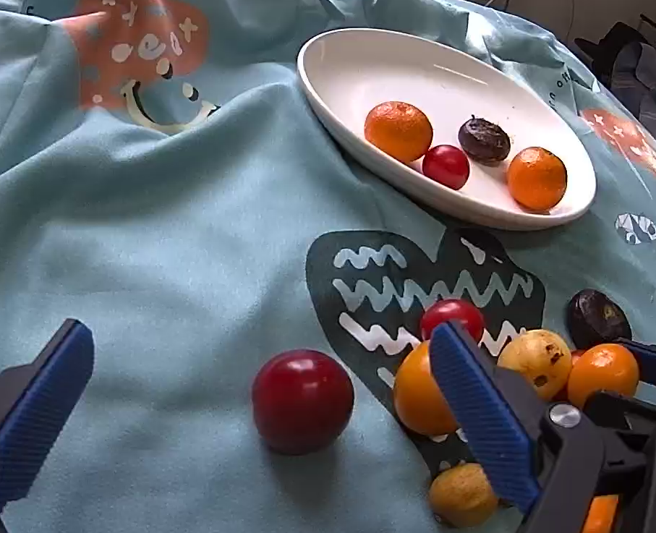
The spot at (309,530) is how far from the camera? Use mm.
Estimated at 146 mm.

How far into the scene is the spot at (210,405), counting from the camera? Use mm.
The depth is 164 mm.

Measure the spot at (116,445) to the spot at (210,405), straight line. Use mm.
Best guess: 40 mm.

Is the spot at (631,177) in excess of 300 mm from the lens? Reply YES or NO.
YES.

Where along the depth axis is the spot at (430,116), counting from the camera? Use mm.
Roughly 347 mm from the viewpoint.

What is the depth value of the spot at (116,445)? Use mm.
Looks like 142 mm.

